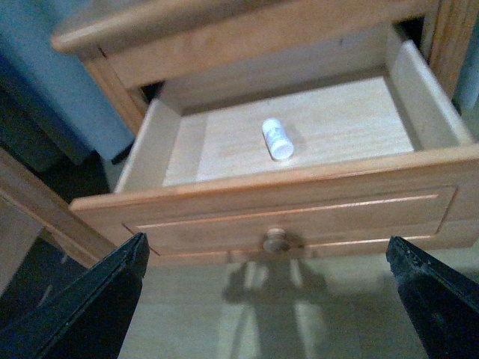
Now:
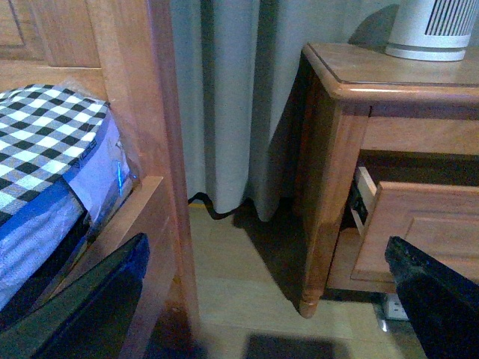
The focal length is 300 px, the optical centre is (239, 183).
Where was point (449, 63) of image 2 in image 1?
out of view
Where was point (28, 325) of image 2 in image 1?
on the gripper
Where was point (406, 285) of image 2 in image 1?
on the gripper
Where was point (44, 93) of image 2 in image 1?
out of view
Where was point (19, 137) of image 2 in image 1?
out of view
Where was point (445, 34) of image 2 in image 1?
out of view
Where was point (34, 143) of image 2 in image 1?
out of view
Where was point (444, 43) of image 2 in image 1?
out of view
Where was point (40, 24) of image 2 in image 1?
out of view
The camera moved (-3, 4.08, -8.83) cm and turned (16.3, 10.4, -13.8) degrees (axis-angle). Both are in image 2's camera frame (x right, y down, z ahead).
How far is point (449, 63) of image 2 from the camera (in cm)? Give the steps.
In image 1: out of view, so can't triangulate
Depth by eye ≈ 47.9 cm
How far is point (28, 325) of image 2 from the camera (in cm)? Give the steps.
In image 1: it moves with the camera, so can't triangulate
Depth by eye ≈ 6.2 cm
